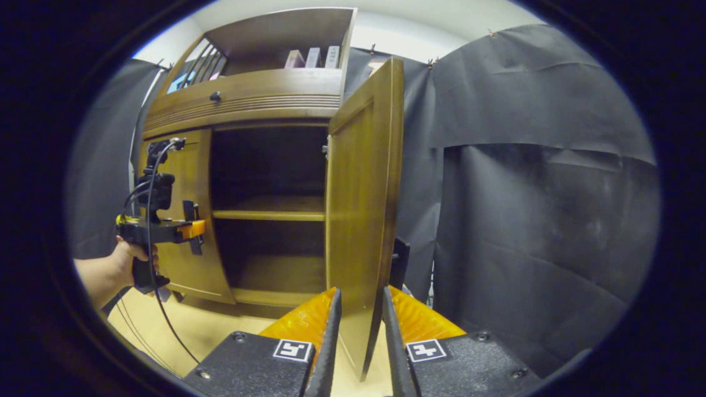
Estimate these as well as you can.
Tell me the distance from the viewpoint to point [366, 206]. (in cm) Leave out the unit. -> 17.1
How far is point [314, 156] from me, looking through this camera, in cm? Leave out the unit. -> 66.3
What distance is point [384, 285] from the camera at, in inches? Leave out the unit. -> 5.6
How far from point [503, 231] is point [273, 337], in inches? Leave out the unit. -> 28.4
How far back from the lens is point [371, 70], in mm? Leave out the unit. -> 968
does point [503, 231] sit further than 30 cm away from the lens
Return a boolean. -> True
